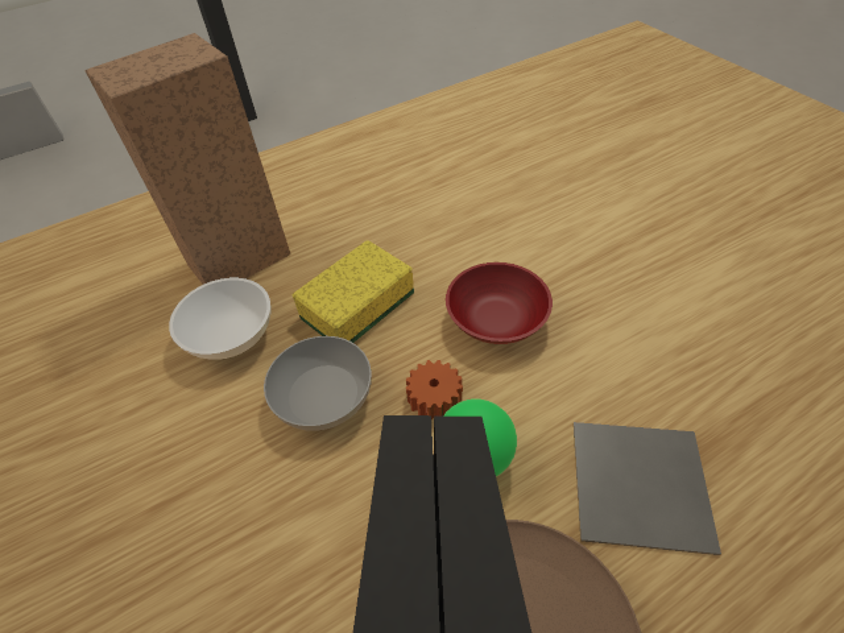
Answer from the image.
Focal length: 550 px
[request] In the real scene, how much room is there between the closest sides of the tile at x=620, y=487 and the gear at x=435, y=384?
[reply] approx. 8.7 cm
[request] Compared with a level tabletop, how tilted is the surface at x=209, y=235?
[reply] approx. 90 degrees
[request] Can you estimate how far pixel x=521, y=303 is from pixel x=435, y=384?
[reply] approx. 11.8 cm
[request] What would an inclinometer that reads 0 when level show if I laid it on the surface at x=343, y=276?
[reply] approx. 0 degrees
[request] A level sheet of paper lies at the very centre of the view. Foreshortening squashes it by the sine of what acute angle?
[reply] approx. 50 degrees
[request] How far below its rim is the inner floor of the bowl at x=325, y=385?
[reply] approx. 2.3 cm
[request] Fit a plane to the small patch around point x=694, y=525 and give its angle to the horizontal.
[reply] approx. 0 degrees
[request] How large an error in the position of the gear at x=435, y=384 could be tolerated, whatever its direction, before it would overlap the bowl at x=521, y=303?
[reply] approx. 3.0 cm
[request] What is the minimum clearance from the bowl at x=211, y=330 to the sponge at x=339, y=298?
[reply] approx. 2.0 cm
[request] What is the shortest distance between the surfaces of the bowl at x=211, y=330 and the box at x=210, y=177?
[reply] approx. 1.3 cm
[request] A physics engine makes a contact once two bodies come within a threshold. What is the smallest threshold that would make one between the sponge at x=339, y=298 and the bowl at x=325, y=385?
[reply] approx. 0.4 cm
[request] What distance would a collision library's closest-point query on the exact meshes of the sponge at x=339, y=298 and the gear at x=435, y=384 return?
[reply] approx. 6.8 cm
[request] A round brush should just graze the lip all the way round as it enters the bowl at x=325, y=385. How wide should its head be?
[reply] approx. 8.2 cm
